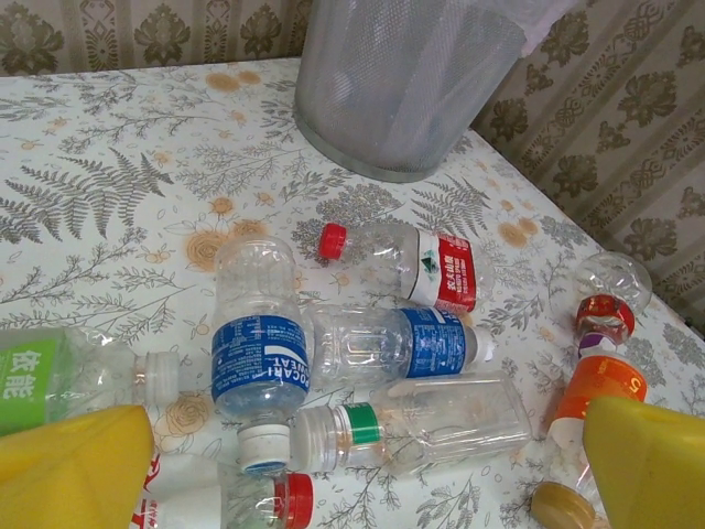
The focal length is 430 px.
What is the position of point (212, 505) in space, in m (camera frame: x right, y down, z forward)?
(-0.071, 0.118, 0.209)

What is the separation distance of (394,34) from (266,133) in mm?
189

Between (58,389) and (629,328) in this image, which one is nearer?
(58,389)

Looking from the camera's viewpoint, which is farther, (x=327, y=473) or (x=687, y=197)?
(x=687, y=197)

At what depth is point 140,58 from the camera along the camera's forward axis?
511 mm

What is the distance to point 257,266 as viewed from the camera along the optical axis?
1.023 feet

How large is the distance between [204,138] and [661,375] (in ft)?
1.873

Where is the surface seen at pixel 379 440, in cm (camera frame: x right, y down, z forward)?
(1.5, 11.3, 27.7)

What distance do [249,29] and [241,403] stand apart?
52.4 centimetres

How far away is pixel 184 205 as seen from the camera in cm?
39.6

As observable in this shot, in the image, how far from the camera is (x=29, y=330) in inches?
9.43

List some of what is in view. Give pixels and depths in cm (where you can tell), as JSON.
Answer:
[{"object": "red label", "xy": [455, 274], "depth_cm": 41.0}, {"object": "green bottle", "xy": [44, 381], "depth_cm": 22.3}, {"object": "green neck band", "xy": [361, 423]}]

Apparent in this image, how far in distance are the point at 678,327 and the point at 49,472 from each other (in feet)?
2.183

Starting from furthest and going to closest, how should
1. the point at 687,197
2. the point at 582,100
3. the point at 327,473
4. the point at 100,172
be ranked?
the point at 582,100 > the point at 687,197 > the point at 100,172 > the point at 327,473

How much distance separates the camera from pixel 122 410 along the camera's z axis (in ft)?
0.285

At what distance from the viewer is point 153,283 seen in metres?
0.339

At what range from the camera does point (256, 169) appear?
457 mm

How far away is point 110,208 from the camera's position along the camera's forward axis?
36.7 centimetres
